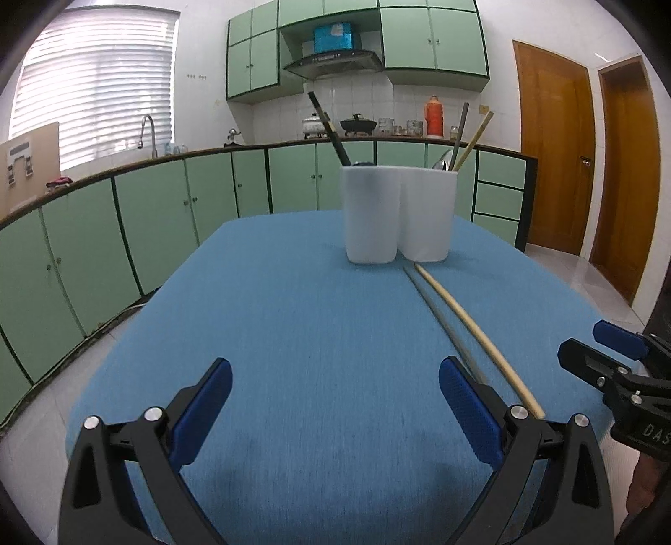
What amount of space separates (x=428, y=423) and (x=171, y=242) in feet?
5.17

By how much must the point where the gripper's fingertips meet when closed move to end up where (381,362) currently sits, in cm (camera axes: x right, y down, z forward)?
(3.3, 2.1, 4.7)

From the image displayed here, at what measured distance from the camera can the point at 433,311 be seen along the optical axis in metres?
0.23

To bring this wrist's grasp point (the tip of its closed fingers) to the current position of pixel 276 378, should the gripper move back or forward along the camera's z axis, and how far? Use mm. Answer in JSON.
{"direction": "forward", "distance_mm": 36}

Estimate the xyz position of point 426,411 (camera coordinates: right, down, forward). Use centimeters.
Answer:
(5.6, 7.8, 13.8)

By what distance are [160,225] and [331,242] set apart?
1.29 meters

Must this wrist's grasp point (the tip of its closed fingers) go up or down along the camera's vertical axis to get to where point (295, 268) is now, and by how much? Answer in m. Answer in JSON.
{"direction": "up", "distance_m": 0.056}

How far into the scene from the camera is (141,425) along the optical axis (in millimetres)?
53

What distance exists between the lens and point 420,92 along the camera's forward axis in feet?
5.57

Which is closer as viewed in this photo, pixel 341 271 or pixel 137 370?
pixel 137 370

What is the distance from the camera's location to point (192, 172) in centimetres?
130.0

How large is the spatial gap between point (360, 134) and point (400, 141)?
46.4 cm

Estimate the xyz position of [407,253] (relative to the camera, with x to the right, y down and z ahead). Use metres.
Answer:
(0.096, -0.042, 0.332)

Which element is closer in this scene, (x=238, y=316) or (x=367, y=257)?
(x=238, y=316)

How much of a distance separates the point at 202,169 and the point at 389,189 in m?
1.56

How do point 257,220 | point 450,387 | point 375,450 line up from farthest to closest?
point 257,220, point 375,450, point 450,387

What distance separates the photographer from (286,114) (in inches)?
87.43

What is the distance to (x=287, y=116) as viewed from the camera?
2226 mm

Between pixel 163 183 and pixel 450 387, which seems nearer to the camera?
pixel 450 387

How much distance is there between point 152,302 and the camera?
25.3 cm

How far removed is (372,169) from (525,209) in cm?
178.3

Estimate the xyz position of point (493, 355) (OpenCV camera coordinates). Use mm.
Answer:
(122, 55, 166)

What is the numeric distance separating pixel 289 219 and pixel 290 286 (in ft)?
0.96

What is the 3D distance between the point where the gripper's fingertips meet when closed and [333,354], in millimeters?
60

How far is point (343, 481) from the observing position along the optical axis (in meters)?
0.10

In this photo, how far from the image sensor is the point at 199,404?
0.07 meters

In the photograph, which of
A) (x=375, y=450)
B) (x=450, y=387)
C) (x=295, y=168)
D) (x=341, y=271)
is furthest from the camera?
(x=295, y=168)
